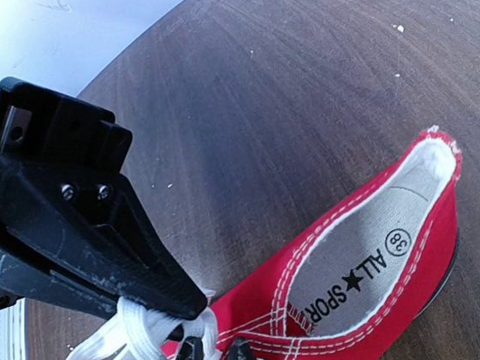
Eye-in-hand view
1. If I pad the canvas so the insole ends up centred, which side needs the extra padding, right or left?
[A] left
[B] right
[B]
2. If a hook dragged the shoe horizontally until it lined up with the picture's centre, would it move right or left?
[A] left
[B] right
[A]
